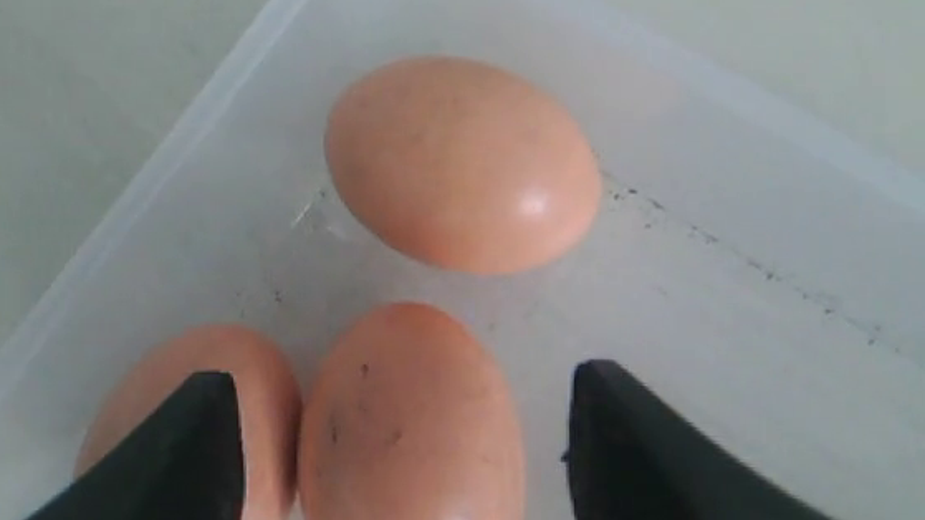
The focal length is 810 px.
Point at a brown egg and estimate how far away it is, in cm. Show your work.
Position in the image: (412, 454)
Opposite edges: (300, 466), (523, 466)
Size in the image = 523 − 300 = 223 px
Actual size ≈ 4.1 cm
Depth = focal length × actual size ÷ size in the image = 810 × 4.1 ÷ 223 = 14.9 cm
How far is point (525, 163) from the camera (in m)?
0.156
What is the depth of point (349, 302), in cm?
19.6
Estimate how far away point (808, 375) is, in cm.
17.8
